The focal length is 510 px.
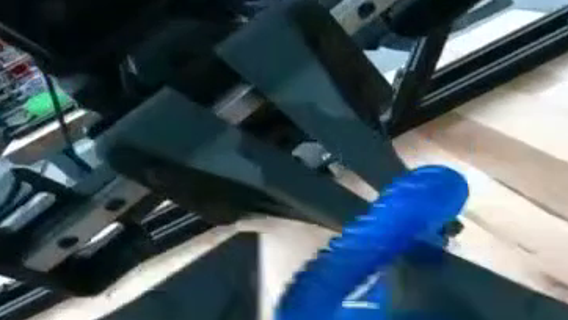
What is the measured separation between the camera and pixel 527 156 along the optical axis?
48.5cm

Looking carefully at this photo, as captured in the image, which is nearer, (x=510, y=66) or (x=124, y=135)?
(x=124, y=135)

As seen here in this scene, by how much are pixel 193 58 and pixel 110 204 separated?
0.183ft

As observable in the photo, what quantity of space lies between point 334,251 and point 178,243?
21.54 inches

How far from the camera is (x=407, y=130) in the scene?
2.144 ft

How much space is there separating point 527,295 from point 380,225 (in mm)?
34

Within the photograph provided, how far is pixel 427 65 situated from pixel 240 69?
1.717 ft

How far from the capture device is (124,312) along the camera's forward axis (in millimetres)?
68

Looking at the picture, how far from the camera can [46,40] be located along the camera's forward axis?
0.15 meters

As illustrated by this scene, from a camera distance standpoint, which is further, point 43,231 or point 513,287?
point 43,231

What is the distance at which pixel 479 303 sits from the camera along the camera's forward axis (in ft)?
0.23

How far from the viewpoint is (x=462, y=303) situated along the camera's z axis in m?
0.07

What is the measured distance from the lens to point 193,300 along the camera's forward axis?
71 mm

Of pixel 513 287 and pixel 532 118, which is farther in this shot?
pixel 532 118

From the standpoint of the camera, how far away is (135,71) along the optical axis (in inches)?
6.30

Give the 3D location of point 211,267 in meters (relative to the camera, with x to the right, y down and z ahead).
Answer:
(-0.012, 0.018, 0.084)

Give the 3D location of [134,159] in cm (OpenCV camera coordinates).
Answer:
(-4.4, 0.0, 14.7)
